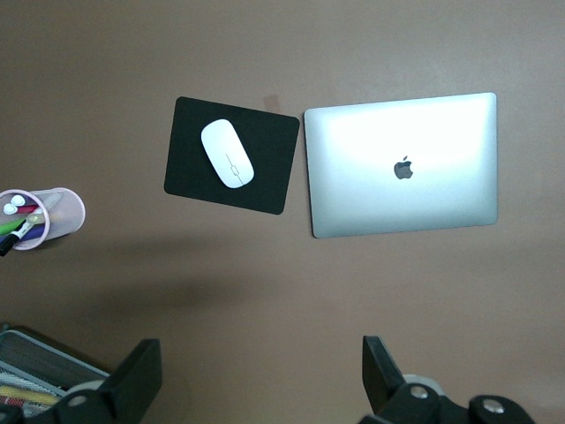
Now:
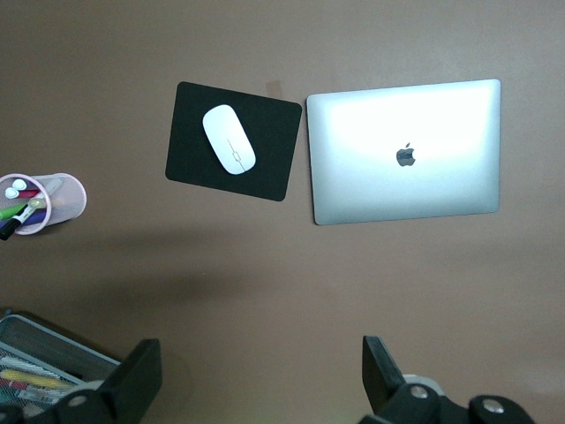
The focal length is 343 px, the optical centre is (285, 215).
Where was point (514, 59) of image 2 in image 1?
[509, 73]
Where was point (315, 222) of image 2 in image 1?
[314, 235]
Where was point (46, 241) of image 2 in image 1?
[44, 256]
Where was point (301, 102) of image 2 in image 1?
[299, 116]
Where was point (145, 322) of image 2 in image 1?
[143, 337]
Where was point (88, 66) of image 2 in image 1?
[88, 82]
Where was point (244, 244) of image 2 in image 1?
[243, 257]
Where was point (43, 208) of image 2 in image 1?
[42, 224]
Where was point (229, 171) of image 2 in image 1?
[228, 185]
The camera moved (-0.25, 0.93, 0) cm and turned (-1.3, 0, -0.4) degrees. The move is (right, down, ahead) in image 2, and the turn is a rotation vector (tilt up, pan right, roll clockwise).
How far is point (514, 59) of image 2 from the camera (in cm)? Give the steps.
Match in image 1: (509, 73)
Lens distortion: small
Corrected for the turn = (509, 73) rotated by (1.3, 0, 0.4) degrees = (512, 65)
Disparity in y = 65 - 59 = 6 px, too small to triangulate
Depth by eye ≈ 52.6 cm
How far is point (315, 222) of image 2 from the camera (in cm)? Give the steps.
Match in image 1: (314, 235)
Lens distortion: small
Corrected for the turn = (314, 235) rotated by (1.3, 0, 0.4) degrees = (314, 227)
Disparity in y = 227 - 222 = 5 px, too small to triangulate
Depth by eye ≈ 57.9 cm
